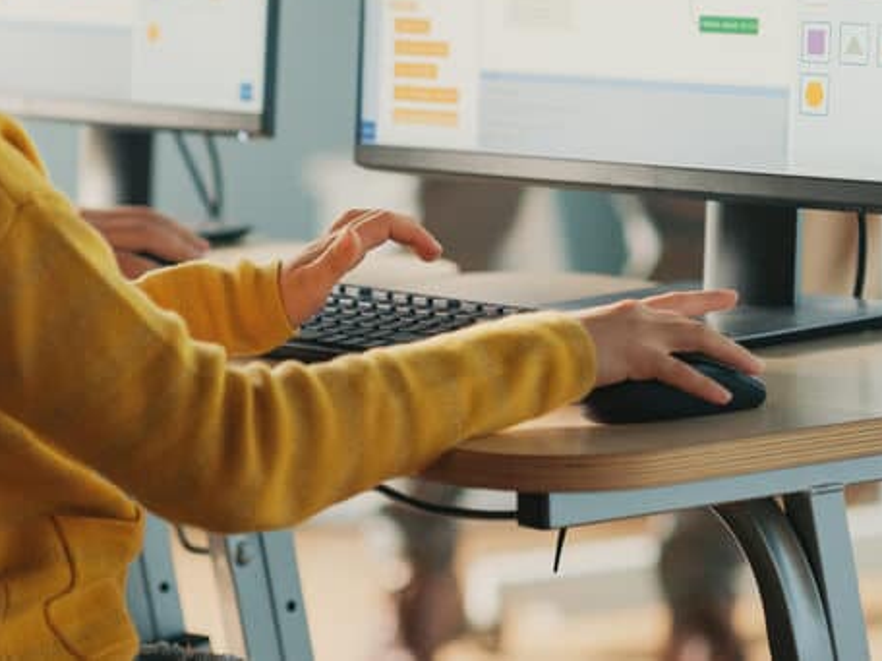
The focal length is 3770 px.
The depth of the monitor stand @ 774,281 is 2.379 m.
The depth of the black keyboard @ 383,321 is 2.252 m.
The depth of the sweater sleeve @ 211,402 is 1.941 m.
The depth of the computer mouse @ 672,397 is 2.050 m.
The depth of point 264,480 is 1.954 m.
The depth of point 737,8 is 2.345 m.
